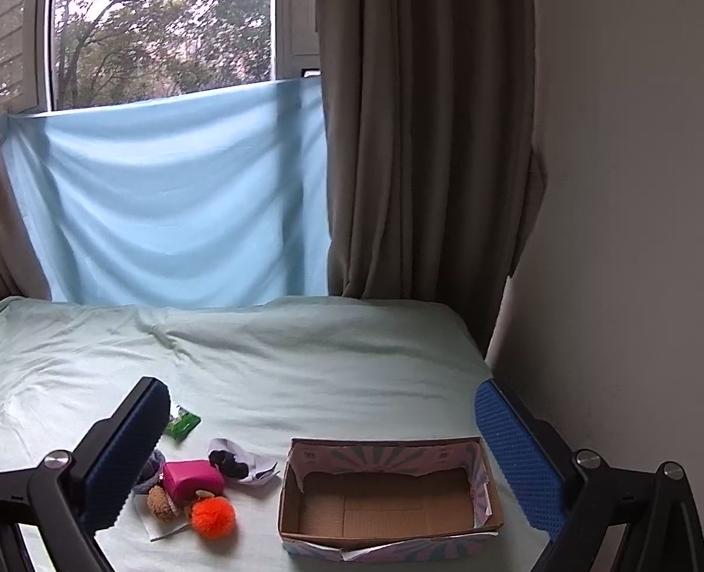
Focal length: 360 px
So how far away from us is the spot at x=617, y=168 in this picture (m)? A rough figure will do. 0.53 m
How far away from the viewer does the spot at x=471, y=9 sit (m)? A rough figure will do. 0.67 m
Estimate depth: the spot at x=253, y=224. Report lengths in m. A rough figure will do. 1.11 m
